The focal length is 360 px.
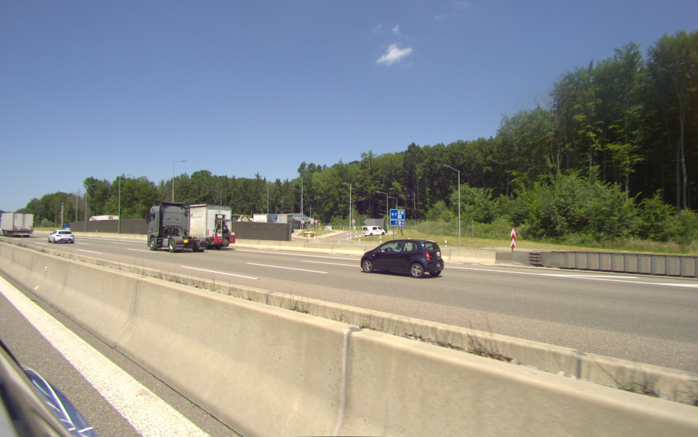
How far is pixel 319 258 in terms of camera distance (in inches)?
1041

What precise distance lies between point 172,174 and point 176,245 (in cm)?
3781

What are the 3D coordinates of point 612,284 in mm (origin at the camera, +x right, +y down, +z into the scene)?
(10259, 2475, 13816)

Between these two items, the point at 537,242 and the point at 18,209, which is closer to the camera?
the point at 537,242

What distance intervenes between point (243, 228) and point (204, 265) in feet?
48.0

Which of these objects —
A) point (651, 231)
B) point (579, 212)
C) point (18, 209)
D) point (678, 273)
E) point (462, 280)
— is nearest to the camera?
point (462, 280)

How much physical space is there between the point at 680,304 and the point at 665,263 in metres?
9.13

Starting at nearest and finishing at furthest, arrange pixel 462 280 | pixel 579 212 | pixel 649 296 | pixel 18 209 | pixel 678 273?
pixel 649 296 < pixel 462 280 < pixel 678 273 < pixel 579 212 < pixel 18 209

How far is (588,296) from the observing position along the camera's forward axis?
33.9 ft

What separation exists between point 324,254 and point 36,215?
5508cm

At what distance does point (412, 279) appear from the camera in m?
13.8

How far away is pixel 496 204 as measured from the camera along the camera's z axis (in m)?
55.4

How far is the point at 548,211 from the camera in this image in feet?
136

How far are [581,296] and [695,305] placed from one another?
8.00 ft

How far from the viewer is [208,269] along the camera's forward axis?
1641 centimetres

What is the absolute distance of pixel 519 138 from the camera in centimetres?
6902

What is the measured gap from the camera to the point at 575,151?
62089mm

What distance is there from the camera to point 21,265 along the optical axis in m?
9.99

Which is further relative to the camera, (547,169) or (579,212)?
(547,169)

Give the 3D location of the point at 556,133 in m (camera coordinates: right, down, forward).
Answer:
(37.88, -14.43, 64.61)

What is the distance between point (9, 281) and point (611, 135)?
75.5 m

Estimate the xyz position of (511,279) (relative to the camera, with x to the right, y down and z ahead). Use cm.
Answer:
(691, 247, 1493)

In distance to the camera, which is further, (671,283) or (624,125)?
(624,125)
